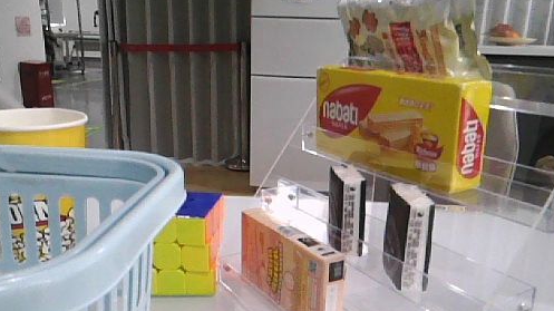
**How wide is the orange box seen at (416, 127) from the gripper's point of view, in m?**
0.091

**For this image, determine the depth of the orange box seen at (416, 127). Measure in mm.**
480

